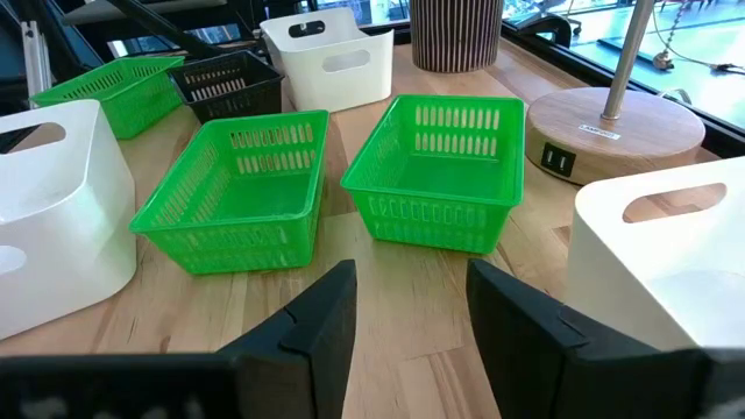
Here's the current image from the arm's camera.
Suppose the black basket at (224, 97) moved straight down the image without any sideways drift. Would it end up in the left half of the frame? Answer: yes
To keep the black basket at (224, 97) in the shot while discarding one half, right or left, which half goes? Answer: right
